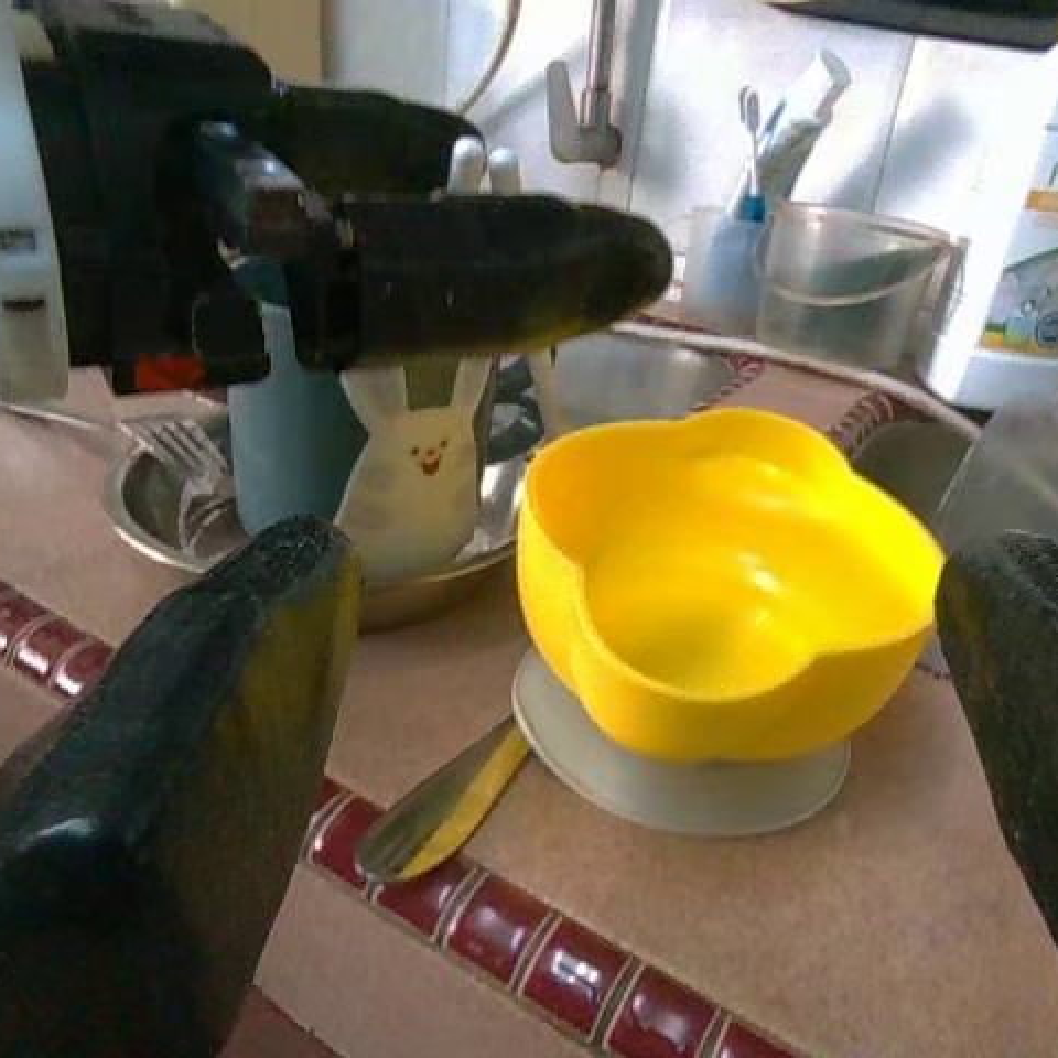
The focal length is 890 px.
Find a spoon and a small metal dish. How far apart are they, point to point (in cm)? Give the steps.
Spoon: at (446, 801), depth ≈ 21.9 cm
Small metal dish: at (426, 580), depth ≈ 26.0 cm
Offset in the image plane ≈ 5.3 cm
Depth offset = 26.0 − 21.9 = 4.1 cm
Total distance = √(offset in the image plane² + depth offset²) = √(5.3² + 4.1²) = 6.7 cm
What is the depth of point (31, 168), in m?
0.123
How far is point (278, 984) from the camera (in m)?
0.247
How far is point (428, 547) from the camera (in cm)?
26.1
